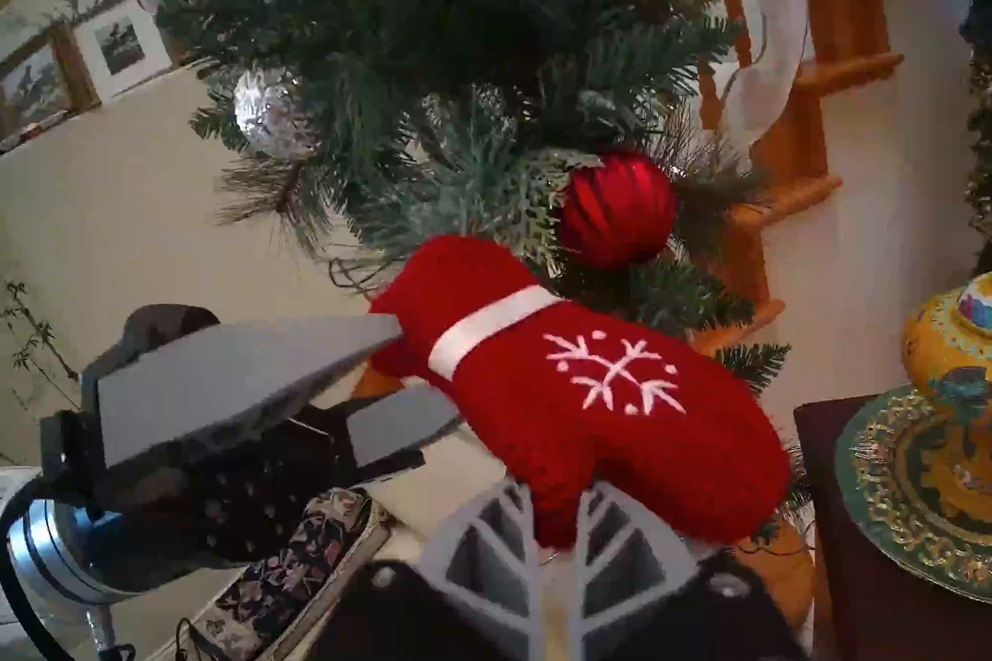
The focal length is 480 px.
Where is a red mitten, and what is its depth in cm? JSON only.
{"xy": [573, 394], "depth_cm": 10.5}
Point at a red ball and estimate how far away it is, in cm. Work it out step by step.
Position in the image: (622, 202)
Opposite edges: (609, 269), (629, 151)
Size in pixels = √((629 - 609)² + (269 - 151)²) = 120 px
Actual size ≈ 6.9 cm
Distance from the camera = focal length × actual size / size in pixels = 480 × 6.9 / 120 = 27.6 cm
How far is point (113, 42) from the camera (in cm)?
110.3
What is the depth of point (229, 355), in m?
0.111
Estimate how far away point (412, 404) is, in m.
0.213
